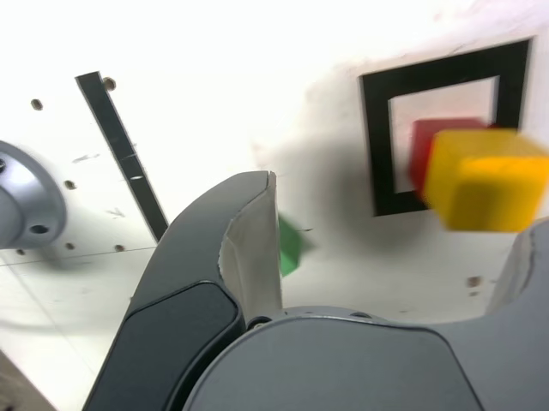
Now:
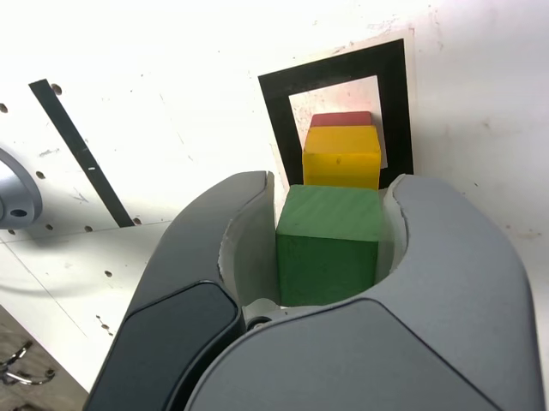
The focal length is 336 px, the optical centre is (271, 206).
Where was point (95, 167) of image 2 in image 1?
[141, 176]
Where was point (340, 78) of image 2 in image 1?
[453, 79]
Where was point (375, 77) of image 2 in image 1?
[495, 79]
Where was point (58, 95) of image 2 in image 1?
[110, 91]
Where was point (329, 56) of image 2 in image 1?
[447, 55]
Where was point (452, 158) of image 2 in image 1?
out of view
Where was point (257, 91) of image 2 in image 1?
[356, 92]
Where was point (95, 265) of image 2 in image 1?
[120, 290]
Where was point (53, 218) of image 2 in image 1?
[77, 236]
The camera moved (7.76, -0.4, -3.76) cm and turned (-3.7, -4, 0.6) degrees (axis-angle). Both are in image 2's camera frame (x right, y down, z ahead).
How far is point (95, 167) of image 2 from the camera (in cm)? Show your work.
In image 1: (141, 176)
Lens distortion: small
Without the rotation = (141, 176) rotated by (3.7, 4, -0.6) degrees = (166, 156)
Disparity in x = 166 - 95 = 71 px
Pixels from centre = 166 - 271 = -105 px
Depth = (focal length · move right - pixels from centre · move ahead) / disparity = (336 · 7.76 - (-105) · (-3.76)) / 71 = (2607.36 - 394.8) / 71 = 2212.56 / 71 = 31.2 cm
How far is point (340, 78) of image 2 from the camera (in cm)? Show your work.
In image 1: (453, 79)
Lens distortion: small
Without the rotation = (453, 79) rotated by (3.7, 4, -0.6) degrees = (489, 45)
Disparity in x = 489 - 340 = 149 px
Pixels from centre = 489 - 271 = 218 px
Depth = (focal length · move right - pixels from centre · move ahead) / disparity = (336 · 7.76 - 218 · (-3.76)) / 149 = (2607.36 - (-819.68)) / 149 = 3427.04 / 149 = 23.0 cm
